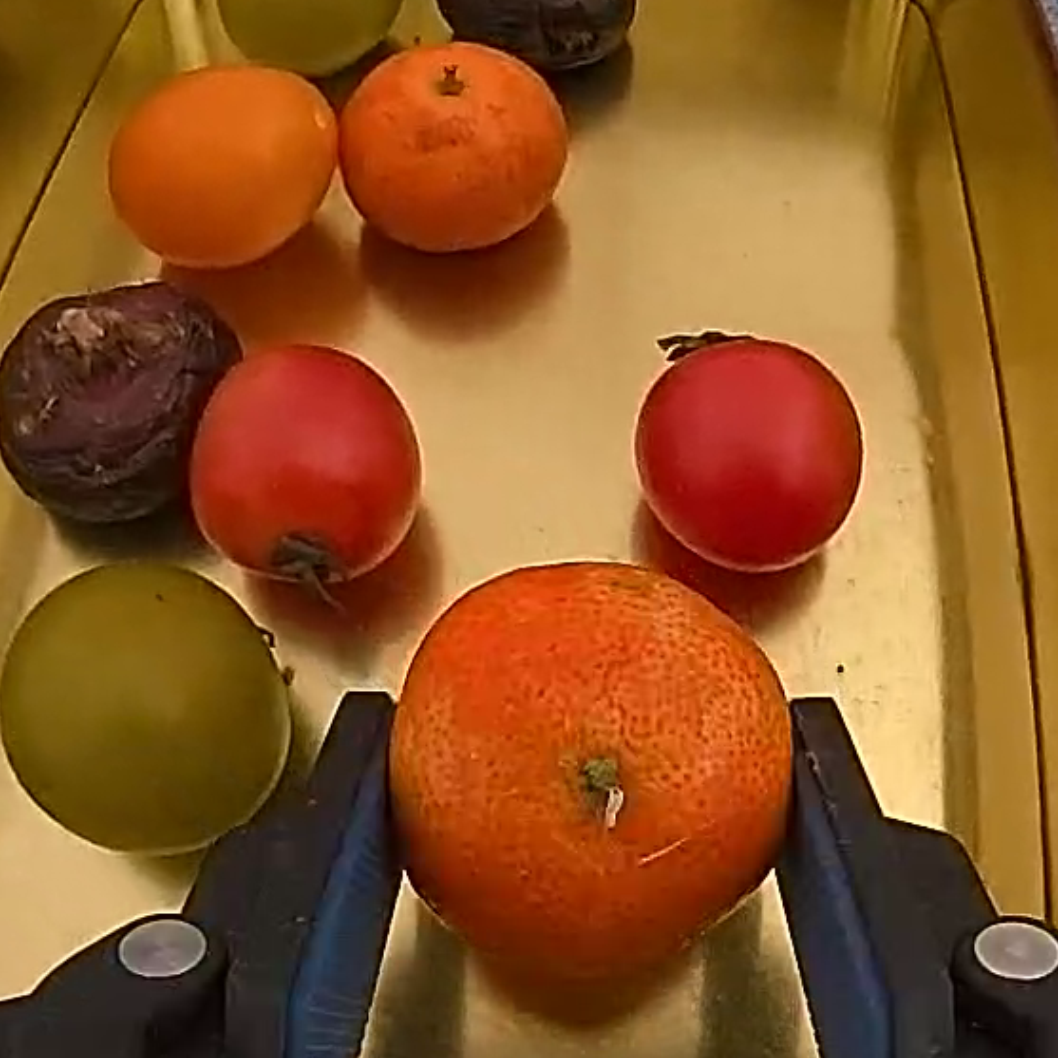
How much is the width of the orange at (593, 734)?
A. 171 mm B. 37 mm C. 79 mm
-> B. 37 mm
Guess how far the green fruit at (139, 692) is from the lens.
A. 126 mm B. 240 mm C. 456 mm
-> A. 126 mm
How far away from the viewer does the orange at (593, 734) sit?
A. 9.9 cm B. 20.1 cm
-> A. 9.9 cm
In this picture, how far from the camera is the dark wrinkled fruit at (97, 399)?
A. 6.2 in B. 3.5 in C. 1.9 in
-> A. 6.2 in
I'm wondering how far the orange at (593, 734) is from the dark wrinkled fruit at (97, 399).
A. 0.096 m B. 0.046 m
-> A. 0.096 m
